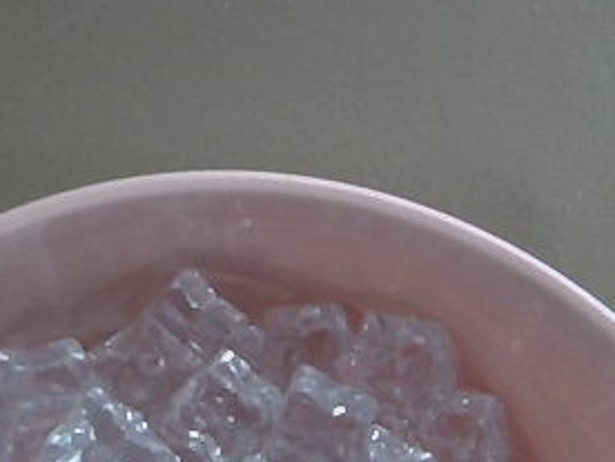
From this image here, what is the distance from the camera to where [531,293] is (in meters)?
0.187

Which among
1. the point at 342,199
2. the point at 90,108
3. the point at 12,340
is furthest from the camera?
the point at 90,108

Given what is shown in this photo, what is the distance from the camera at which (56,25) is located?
275mm

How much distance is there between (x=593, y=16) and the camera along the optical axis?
28.7 cm

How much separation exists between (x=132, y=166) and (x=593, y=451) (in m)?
0.133

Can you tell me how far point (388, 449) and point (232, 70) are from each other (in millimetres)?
108

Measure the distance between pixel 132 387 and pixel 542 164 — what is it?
0.126 m

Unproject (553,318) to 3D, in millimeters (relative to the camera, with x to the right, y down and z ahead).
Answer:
(43, 15, 190)

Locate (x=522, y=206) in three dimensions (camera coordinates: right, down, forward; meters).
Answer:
(0.057, -0.007, 0.284)

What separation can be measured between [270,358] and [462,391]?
1.70 inches

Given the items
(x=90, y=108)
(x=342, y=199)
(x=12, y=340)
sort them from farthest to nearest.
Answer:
1. (x=90, y=108)
2. (x=12, y=340)
3. (x=342, y=199)

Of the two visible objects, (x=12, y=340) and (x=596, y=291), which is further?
(x=596, y=291)

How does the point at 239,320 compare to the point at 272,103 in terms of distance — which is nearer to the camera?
the point at 239,320

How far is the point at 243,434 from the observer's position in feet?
0.764

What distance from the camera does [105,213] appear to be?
183 mm

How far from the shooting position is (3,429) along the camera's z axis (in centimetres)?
23.0

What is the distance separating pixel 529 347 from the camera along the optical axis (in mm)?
207

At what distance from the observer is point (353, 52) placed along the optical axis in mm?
282

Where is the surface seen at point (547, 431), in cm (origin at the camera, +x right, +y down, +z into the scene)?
(5.0, 4.2, 23.0)

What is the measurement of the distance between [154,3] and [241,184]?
11.7 cm

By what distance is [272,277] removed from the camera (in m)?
0.227

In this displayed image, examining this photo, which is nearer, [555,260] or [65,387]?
[65,387]
